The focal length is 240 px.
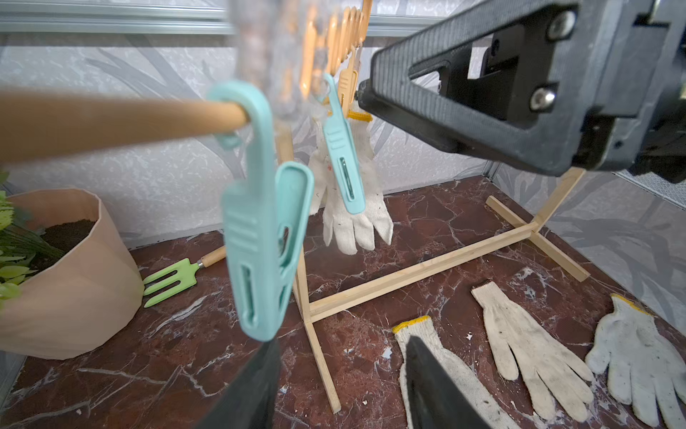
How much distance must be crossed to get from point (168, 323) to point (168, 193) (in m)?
0.26

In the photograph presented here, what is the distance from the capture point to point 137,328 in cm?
41.2

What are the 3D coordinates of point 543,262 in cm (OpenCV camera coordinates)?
(47.8, 10.8, 56.9)

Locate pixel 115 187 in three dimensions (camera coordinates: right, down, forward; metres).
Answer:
(-0.454, -0.049, 0.480)

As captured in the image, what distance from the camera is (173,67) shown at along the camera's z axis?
400 mm

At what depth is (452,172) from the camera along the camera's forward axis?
82.0cm

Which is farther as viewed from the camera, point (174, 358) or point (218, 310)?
point (218, 310)

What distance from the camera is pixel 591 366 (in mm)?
408

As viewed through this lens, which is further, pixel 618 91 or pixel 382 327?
pixel 382 327

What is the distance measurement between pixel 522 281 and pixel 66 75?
2.930ft

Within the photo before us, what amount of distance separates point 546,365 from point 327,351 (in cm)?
37.1

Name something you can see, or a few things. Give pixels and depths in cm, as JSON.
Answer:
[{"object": "green fork", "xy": [170, 278], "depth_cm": 47.7}]

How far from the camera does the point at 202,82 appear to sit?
1.407 ft

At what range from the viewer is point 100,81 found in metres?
0.38

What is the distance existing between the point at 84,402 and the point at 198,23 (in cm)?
54.0

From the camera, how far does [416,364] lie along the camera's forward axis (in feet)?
0.26

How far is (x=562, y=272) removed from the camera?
1.804 feet
